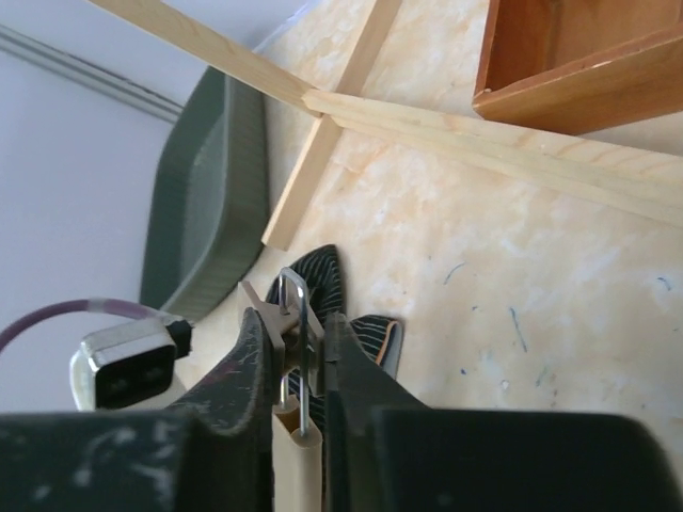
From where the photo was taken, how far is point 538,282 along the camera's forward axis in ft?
0.763

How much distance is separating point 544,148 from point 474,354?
0.369 ft

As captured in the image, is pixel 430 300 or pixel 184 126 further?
pixel 184 126

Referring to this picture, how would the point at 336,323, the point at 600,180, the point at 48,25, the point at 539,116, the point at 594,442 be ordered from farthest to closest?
the point at 48,25 > the point at 539,116 > the point at 600,180 > the point at 336,323 > the point at 594,442

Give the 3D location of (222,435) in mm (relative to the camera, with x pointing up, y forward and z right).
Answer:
(-15, 37, -10)

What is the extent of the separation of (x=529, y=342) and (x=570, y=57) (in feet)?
0.501

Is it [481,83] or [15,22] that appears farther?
[15,22]

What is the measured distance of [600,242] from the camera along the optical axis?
214 mm

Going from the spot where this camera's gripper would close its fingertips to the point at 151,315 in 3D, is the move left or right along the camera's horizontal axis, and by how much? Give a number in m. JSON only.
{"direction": "left", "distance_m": 0.095}

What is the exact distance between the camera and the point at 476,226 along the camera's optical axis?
0.272 meters

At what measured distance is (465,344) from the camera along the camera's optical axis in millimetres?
256

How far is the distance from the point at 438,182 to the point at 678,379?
0.174 m

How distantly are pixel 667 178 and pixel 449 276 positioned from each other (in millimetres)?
136

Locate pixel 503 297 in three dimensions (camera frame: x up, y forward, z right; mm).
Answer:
(-22, 246, 85)

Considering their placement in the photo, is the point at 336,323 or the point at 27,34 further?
the point at 27,34

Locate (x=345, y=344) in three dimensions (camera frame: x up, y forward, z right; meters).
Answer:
(-0.021, 0.112, 0.001)

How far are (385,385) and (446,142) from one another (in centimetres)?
19.5

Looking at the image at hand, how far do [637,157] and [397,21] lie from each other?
29.6 centimetres

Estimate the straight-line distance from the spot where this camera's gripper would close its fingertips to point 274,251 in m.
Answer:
0.323

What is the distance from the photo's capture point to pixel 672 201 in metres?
0.160

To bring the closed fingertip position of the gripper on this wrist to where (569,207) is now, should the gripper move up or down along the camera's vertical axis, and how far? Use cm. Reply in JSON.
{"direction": "up", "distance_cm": 4.5}

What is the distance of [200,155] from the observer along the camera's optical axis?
738 mm

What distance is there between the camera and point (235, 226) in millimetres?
449

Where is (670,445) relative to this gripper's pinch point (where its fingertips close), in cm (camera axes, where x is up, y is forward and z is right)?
(-4.9, 2.5, 13.2)

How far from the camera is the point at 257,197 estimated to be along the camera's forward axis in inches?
19.08

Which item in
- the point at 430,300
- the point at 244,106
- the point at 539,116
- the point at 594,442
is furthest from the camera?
the point at 244,106

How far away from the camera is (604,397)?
19.5 centimetres
